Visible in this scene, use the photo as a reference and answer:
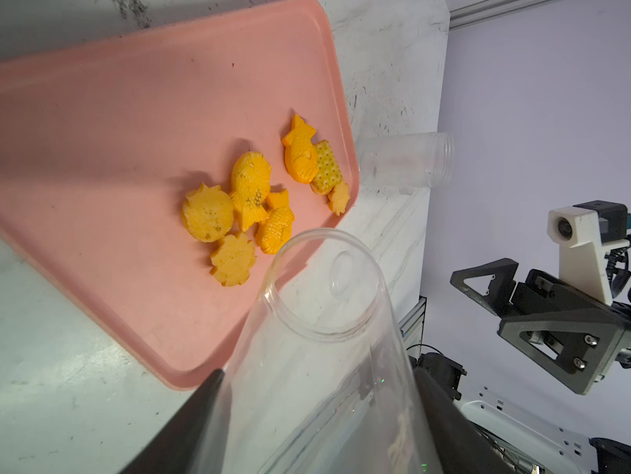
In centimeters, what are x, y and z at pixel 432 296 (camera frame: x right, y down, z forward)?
(36.2, 17.3, 81.5)

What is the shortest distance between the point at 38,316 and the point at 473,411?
576 millimetres

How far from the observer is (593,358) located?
211 mm

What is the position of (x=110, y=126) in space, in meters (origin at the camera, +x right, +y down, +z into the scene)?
(-0.121, -0.061, 0.158)

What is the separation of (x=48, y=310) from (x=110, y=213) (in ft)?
0.193

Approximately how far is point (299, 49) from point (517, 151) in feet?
2.103

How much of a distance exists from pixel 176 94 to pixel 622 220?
0.385 m

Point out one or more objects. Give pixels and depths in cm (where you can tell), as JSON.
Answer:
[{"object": "clear jar", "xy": [317, 328]}, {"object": "pink tray", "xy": [112, 143], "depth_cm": 16.0}]

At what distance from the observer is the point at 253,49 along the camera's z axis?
0.226 metres

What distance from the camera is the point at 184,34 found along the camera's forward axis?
180 millimetres

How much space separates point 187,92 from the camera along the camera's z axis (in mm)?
189

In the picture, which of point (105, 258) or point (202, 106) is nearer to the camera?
point (105, 258)

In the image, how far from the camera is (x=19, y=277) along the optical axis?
14.1 cm

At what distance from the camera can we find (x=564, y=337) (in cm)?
22.6

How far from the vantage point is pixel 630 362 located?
0.257 meters

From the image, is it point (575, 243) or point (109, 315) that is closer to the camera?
point (109, 315)

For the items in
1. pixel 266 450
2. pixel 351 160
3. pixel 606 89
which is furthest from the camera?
pixel 606 89

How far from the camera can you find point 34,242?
14.0 cm
